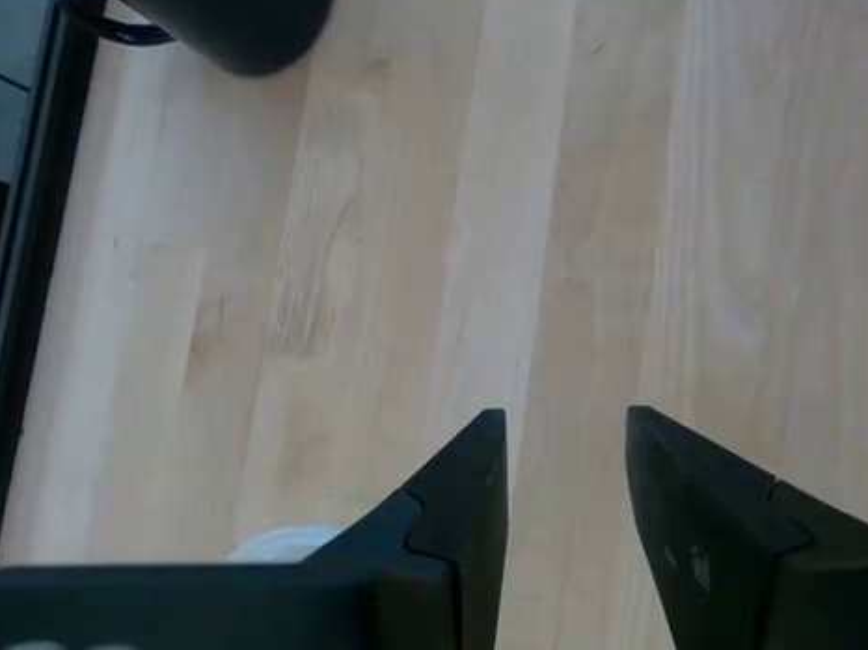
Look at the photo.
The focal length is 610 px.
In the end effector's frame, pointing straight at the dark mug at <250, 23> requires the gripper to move up.
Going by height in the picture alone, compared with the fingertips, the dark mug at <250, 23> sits higher.
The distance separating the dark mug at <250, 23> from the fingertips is 276 millimeters.
